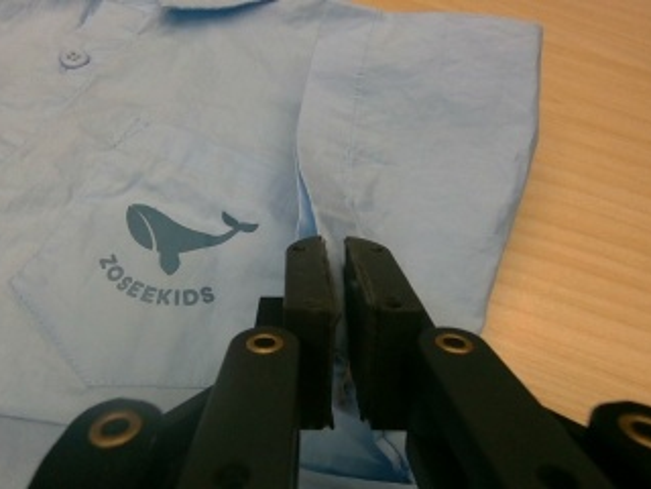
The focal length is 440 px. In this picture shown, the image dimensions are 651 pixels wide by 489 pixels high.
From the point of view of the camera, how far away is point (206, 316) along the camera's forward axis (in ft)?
0.455

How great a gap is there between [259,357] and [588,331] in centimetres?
14.1

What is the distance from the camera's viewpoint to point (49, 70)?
18.0cm

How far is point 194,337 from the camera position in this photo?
0.446 feet

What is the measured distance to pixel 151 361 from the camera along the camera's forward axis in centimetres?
13.0

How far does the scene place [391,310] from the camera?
0.077 m

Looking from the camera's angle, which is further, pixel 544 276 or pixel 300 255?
pixel 544 276

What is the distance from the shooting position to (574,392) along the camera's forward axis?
0.150m

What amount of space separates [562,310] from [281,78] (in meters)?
0.146

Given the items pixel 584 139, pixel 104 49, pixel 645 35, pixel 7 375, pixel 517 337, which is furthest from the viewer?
pixel 645 35

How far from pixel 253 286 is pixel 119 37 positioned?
0.456 feet

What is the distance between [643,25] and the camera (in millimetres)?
283

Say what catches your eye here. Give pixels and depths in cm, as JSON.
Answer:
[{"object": "flat printed whale", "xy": [184, 233], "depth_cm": 14.9}]

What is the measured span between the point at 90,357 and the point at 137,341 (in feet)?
0.046

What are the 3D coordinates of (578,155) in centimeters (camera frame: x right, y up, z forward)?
(11.6, 4.1, 21.1)

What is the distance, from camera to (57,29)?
19.5 cm

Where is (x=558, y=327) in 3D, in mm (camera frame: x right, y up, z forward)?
(82, -29, 162)

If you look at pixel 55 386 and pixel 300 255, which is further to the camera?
pixel 55 386
